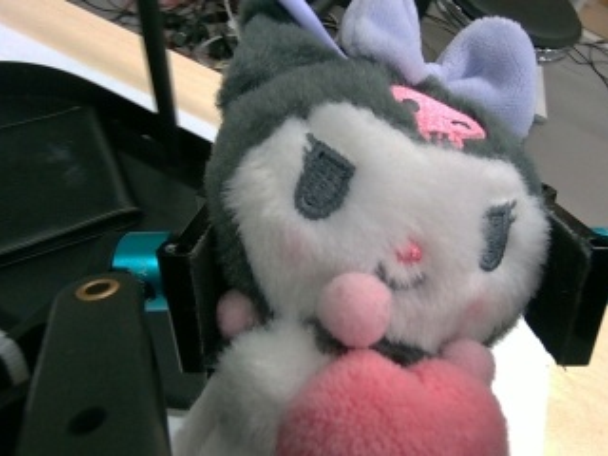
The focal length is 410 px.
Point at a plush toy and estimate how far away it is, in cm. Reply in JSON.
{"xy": [373, 183], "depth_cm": 7.1}
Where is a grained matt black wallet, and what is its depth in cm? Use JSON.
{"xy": [31, 190], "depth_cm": 24.4}
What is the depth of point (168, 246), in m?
0.079
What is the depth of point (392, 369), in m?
0.062
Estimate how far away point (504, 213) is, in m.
0.077
